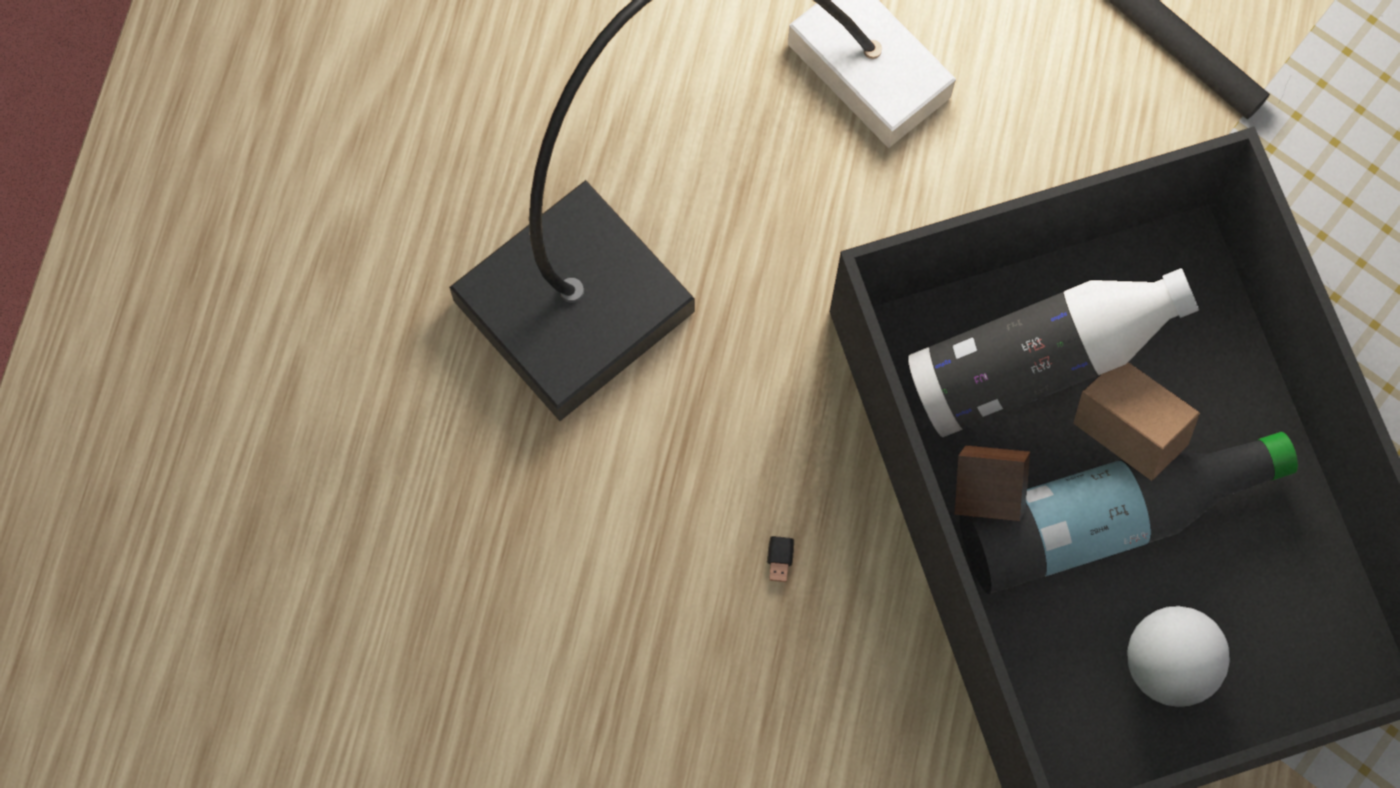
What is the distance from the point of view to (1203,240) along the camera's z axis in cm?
155.8

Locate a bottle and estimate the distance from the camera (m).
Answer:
(1114,511), 1.435 m

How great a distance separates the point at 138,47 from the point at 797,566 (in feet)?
2.076

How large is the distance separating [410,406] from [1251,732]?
627 mm

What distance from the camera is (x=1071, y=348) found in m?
1.413

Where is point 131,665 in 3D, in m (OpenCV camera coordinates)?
(-0.391, 0.187, 1.463)

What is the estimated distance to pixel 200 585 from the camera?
1.480 meters

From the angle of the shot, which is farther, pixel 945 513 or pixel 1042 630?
pixel 1042 630

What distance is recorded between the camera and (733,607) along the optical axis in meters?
1.477

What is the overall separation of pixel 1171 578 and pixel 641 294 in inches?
16.57

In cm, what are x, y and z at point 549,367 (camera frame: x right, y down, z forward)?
(-10.6, -1.9, 149.4)

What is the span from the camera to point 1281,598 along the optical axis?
147.8 centimetres

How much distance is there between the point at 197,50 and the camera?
1.604 metres

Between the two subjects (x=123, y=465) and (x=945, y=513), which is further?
(x=123, y=465)

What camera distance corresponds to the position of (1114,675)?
1.461 metres

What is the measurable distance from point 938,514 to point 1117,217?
294 millimetres

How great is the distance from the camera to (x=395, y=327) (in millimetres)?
1538
